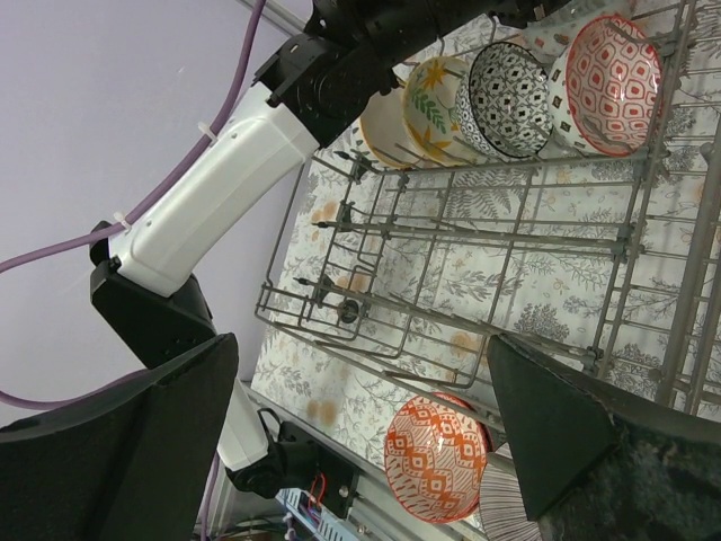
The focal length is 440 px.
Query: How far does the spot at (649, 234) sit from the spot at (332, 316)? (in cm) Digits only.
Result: 46.3
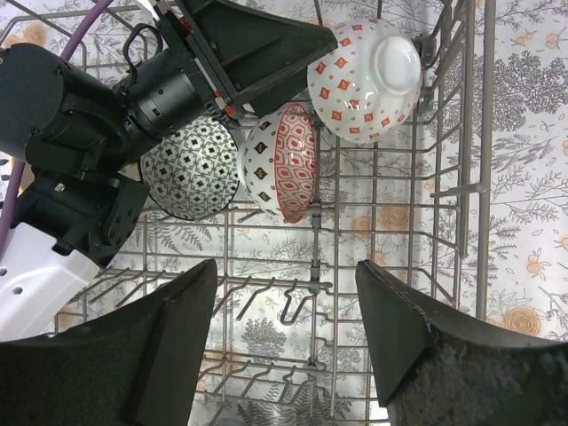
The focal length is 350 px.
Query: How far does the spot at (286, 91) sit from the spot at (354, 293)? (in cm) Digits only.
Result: 24.6
